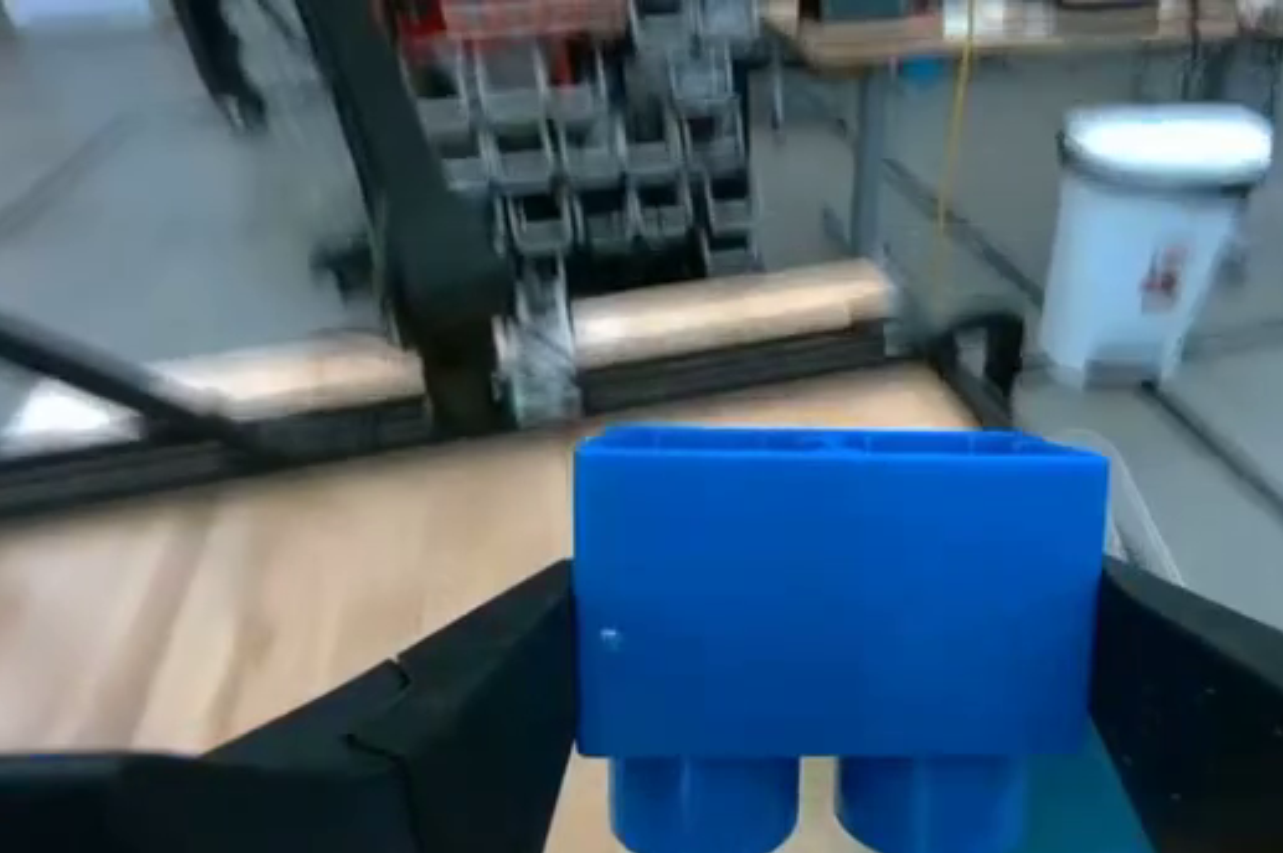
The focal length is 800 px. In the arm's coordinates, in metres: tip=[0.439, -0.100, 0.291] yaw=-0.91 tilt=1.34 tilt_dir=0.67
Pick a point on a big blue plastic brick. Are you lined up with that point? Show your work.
Big blue plastic brick: at (835, 578)
Spot straight below the gripper: (825, 586)
Offset right in the image ~ 0.000 m
Offset up in the image ~ -0.013 m
Image right, in the arm's axes = (cos(yaw), sin(yaw)) = (cos(-0.91), sin(-0.91)) = (0.614, -0.790)
Image up, in the arm's axes = (-sin(yaw), cos(yaw)) = (0.790, 0.614)
Move = offset right * image right + offset up * image up = 0.000 * (0.614, -0.790) + (-0.013) * (0.790, 0.614) = (-0.010, -0.008) m
New position = tip + move = (0.439, -0.100) + (-0.010, -0.008) = (0.429, -0.108) m
Distance to move = sqrt((-0.010)**2 + (-0.008)**2) = 0.013 m
Lined up (within 0.02 m)? 0.013 < 0.02, so yes
